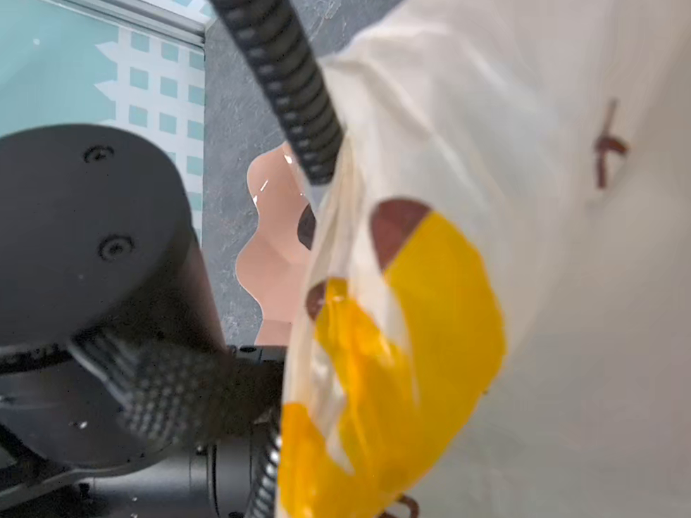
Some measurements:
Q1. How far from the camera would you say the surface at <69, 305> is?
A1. Approx. 7.8 cm

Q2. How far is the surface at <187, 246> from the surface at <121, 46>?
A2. Approx. 81.8 cm

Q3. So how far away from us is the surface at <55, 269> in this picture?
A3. Approx. 8.1 cm

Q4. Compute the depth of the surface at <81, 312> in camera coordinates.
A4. Approx. 7.7 cm

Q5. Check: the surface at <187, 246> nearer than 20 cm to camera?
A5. Yes

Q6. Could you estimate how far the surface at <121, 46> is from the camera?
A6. Approx. 76.9 cm

